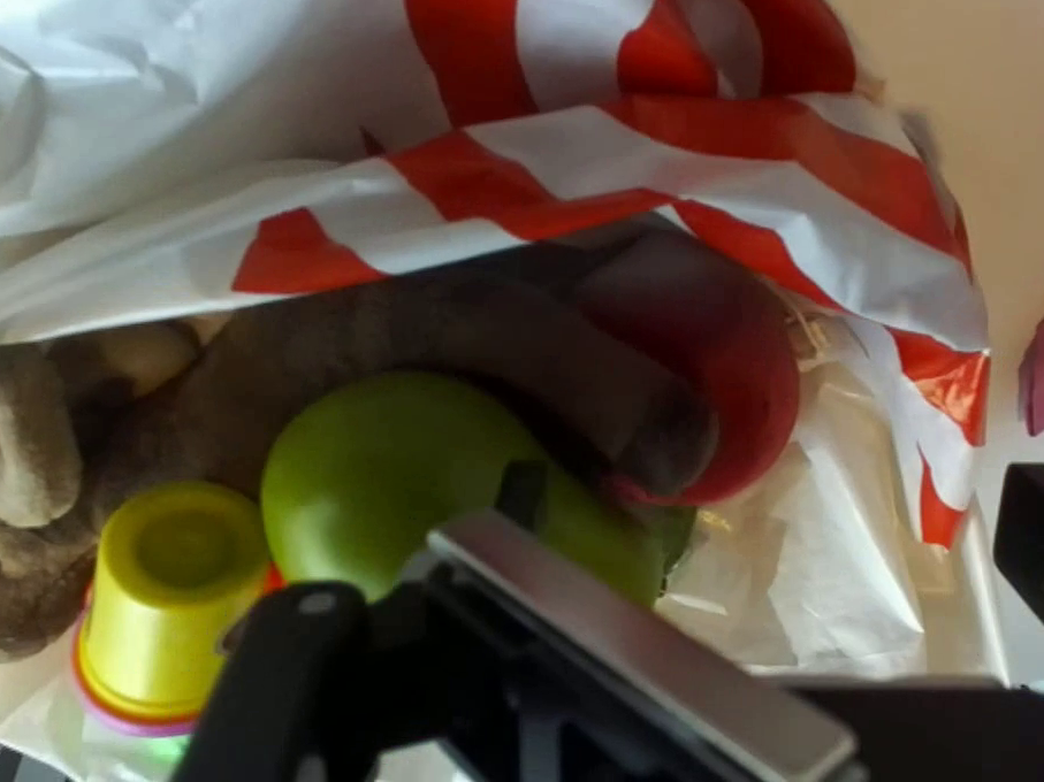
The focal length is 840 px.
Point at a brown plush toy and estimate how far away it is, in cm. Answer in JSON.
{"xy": [78, 444], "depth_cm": 21.7}
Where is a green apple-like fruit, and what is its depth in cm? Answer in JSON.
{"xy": [390, 455], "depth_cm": 17.1}
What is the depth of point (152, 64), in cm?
16.5
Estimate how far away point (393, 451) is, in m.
0.172
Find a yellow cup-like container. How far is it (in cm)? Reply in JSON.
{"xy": [181, 553], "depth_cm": 19.2}
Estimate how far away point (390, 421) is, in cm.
17.5
